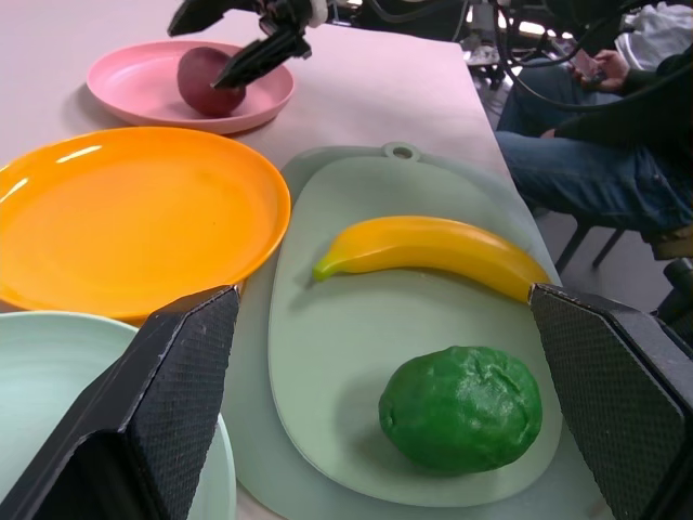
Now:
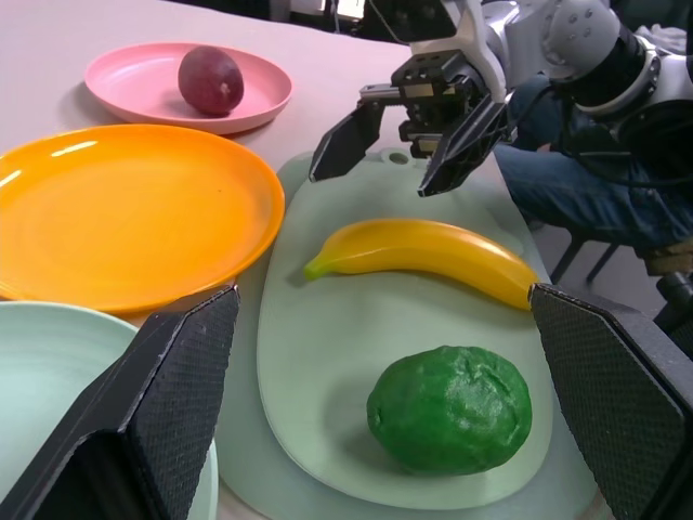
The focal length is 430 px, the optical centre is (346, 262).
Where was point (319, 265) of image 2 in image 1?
[328, 266]
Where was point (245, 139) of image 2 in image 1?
[247, 138]
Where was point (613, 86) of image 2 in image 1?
moved
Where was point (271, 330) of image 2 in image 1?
[281, 332]
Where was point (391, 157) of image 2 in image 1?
[395, 152]
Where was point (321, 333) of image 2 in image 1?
[330, 333]
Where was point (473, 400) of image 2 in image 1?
[484, 400]
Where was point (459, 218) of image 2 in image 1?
[465, 212]
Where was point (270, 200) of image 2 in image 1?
[275, 201]
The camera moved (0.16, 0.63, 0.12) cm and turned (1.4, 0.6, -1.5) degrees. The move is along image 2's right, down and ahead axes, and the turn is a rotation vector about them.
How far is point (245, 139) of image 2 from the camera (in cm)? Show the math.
Match in image 1: (247, 138)
Lens distortion: small
Corrected for the turn = (247, 138) rotated by (-1.4, -0.6, 1.5) degrees = (246, 146)
Disparity in y = 146 - 139 = 7 px, too small to triangulate
Estimated depth: about 39.2 cm
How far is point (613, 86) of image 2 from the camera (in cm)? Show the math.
Match in image 1: it moved, so can't triangulate
Estimated depth: about 32.6 cm
